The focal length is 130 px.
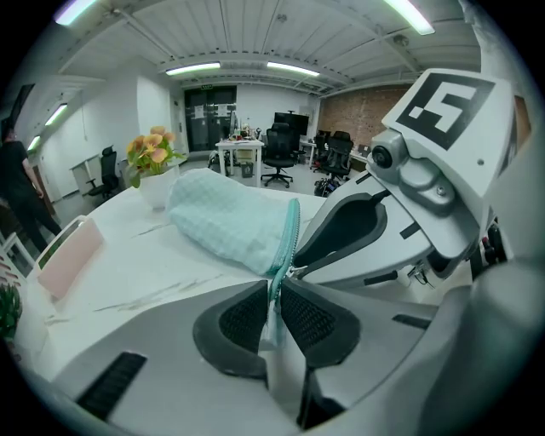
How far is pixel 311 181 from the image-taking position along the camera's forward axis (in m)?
2.735

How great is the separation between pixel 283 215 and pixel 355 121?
384.7cm

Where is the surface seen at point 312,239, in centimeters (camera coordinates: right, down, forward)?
(3.6, 2.1, 11.6)

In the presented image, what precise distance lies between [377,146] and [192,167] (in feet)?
13.128

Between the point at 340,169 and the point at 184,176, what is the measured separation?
8.347 feet

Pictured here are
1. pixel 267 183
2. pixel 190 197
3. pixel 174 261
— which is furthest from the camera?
pixel 267 183

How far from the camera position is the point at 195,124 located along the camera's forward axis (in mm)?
3394

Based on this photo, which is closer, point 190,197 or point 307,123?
point 190,197

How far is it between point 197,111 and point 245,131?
276.2 cm

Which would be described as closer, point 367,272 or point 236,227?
point 367,272

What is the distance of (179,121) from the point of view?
2.942m

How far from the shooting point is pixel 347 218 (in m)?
0.113

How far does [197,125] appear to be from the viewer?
11.224 ft

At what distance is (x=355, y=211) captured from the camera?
10.6cm

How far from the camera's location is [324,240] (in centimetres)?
11.9

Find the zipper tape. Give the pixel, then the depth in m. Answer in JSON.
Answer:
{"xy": [284, 256], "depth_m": 0.121}

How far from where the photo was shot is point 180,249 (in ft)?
0.453

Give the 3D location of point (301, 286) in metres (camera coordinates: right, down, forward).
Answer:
(0.022, 0.052, 0.089)
